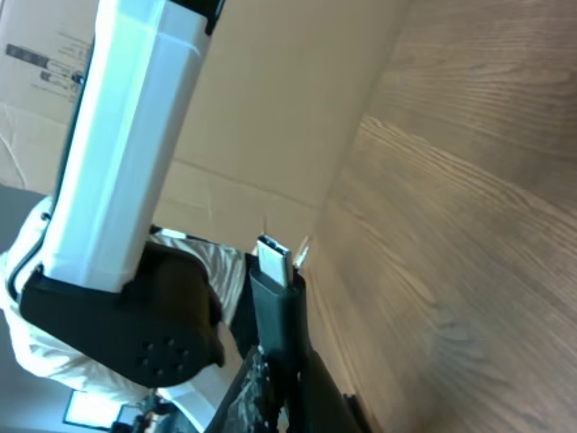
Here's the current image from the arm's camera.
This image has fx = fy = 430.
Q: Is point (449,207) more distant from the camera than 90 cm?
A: Nope.
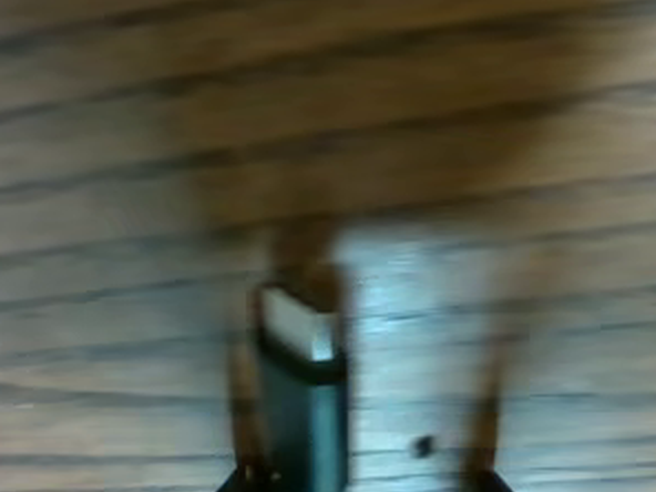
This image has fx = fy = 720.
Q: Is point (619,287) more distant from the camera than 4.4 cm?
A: Yep.
